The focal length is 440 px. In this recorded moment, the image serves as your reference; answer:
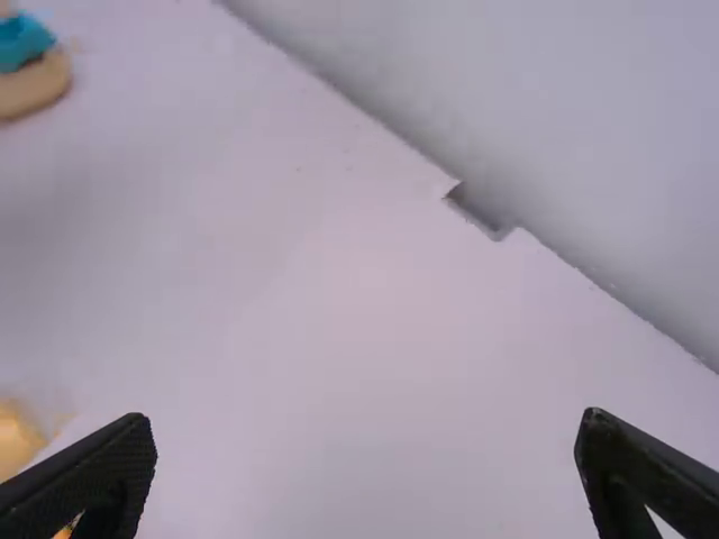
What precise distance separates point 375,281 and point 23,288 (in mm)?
256

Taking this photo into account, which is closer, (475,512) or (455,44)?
(475,512)

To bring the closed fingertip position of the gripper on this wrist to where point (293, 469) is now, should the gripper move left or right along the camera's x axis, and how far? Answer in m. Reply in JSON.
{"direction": "left", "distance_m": 0.042}

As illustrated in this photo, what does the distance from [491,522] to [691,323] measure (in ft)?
0.77

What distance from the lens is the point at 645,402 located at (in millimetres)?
321

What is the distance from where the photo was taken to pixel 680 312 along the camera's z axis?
353 mm

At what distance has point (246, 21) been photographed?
0.53m

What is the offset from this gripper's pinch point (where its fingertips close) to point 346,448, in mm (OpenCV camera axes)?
(-10, 76, 186)

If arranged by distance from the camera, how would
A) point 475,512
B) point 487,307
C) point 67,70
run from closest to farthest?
point 475,512, point 487,307, point 67,70

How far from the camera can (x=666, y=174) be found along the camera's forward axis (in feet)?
0.98

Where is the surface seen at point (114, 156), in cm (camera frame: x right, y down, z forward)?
(-21.7, -10.4, 38.3)

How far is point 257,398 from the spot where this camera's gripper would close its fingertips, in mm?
214

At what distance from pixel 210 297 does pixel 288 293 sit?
5.7 cm

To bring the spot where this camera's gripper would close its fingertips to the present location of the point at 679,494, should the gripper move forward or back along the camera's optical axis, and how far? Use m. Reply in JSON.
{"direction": "back", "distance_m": 0.030}

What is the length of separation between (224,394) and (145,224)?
15.8 cm

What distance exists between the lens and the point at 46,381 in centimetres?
28.2

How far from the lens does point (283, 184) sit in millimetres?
388

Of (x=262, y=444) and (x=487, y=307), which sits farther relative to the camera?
(x=487, y=307)

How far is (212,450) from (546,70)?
1.136 ft

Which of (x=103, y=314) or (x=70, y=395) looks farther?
(x=103, y=314)

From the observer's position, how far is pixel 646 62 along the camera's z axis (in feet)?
0.89

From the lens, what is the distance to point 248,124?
42.3 centimetres

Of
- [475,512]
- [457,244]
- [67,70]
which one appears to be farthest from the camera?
[67,70]

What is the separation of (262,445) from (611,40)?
339 millimetres

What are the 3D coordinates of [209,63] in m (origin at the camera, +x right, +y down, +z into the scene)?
(-0.160, -0.224, 0.463)

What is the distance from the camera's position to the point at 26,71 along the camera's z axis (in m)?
0.42

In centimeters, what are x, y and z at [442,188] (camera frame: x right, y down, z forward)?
(7.5, -8.0, 40.8)
